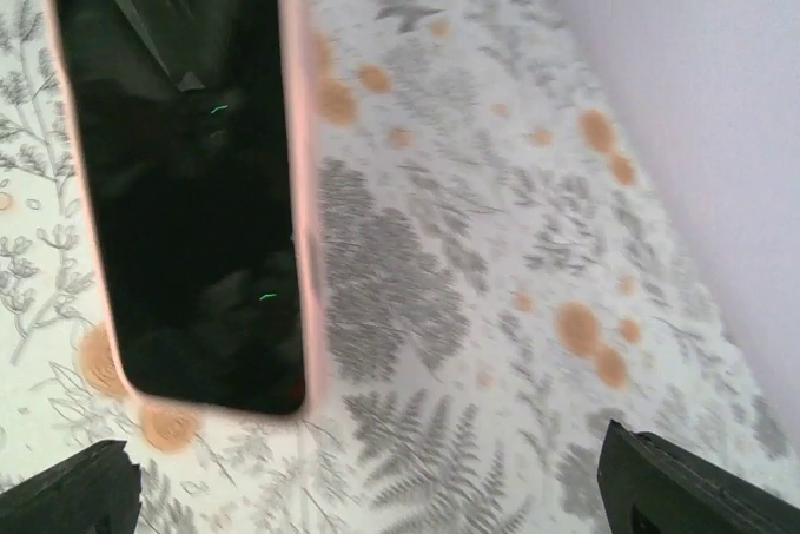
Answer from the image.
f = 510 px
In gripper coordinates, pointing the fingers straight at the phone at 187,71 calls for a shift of 0.049 m to the left and 0.066 m up.
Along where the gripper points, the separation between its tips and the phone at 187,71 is 0.064 m.
